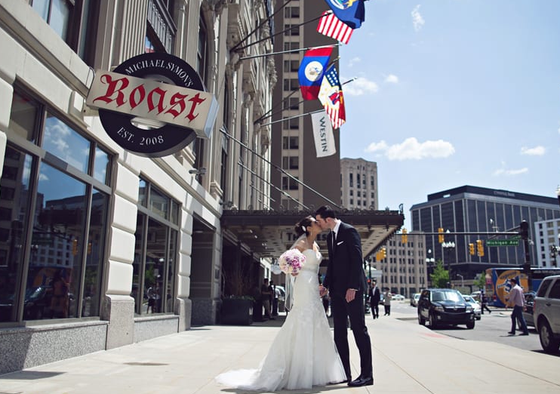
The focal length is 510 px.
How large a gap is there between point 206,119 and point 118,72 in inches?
67.4

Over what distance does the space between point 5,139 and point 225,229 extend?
16371 millimetres

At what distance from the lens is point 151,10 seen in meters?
12.4

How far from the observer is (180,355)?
9063 millimetres

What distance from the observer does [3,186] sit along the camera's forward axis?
6479 millimetres

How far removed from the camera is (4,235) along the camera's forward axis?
21.6ft

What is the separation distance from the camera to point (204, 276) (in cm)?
1875

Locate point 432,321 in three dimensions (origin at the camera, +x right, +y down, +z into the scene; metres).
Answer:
(6.77, 5.48, 22.45)

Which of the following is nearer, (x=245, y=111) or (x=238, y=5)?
(x=238, y=5)

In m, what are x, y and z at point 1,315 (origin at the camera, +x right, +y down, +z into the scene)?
(-3.46, 1.47, 6.60)

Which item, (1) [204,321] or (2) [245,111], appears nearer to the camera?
(1) [204,321]

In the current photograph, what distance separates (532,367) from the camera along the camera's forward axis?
792cm

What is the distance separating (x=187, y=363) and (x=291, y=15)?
244 feet

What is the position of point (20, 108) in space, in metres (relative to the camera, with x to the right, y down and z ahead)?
(-3.44, -1.18, 6.89)

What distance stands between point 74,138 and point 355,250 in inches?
201

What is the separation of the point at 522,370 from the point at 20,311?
23.6 ft

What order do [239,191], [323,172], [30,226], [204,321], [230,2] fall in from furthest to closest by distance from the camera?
[323,172] → [239,191] → [230,2] → [204,321] → [30,226]

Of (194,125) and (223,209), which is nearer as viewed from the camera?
(194,125)

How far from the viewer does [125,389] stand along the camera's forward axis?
5684mm

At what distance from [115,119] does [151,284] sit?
18.8 feet

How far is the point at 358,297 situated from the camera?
600 cm

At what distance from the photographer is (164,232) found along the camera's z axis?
1373 centimetres

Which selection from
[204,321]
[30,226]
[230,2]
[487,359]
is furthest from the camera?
[230,2]
